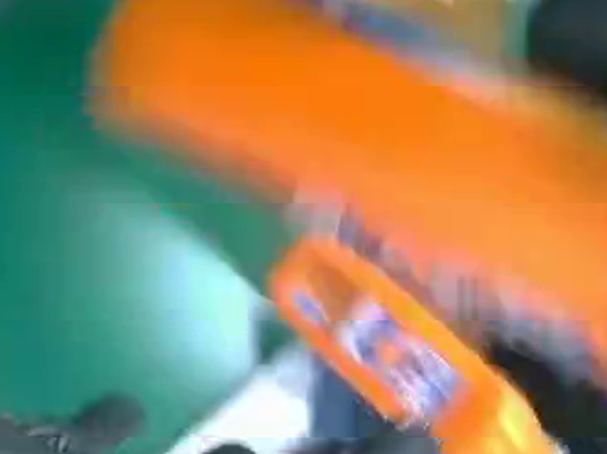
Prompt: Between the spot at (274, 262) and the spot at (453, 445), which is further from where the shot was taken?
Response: the spot at (274, 262)

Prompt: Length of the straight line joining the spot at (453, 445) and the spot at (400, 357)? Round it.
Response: 0.07 meters

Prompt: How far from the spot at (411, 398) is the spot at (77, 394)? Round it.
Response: 0.24 meters

